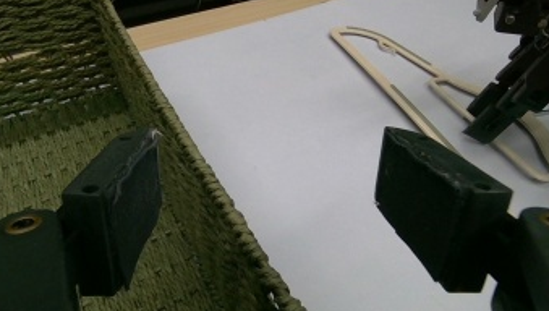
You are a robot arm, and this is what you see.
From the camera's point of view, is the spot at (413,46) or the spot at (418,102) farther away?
The spot at (413,46).
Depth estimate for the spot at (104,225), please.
6.8 cm.
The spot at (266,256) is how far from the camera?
12.7 cm.
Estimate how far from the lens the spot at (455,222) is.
7.7 cm.
